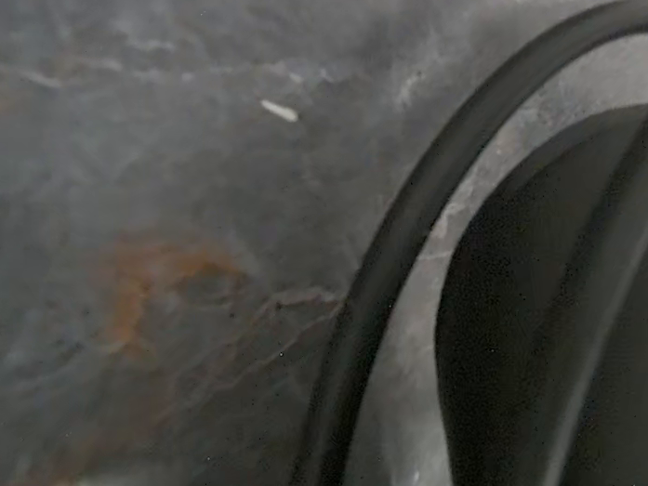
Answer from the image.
[request] Which of the two, the spot at pixel 301,267 or the spot at pixel 75,126, is further from the camera?
[reply] The spot at pixel 301,267.
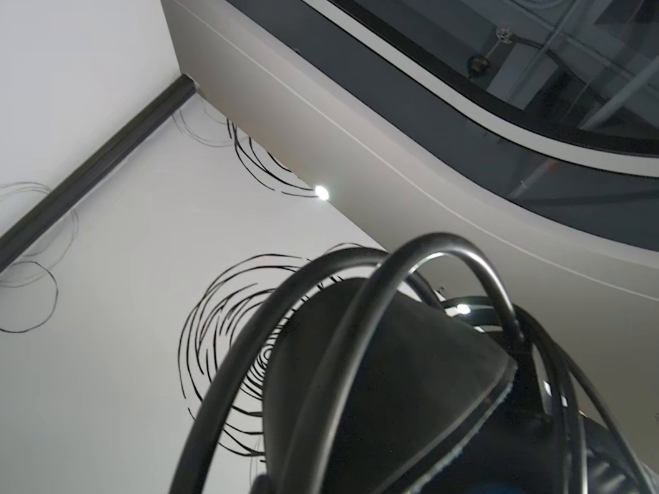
[request] Which of the two, the spot at pixel 197,460 or the spot at pixel 4,296, is further from the camera?
[reply] The spot at pixel 4,296.
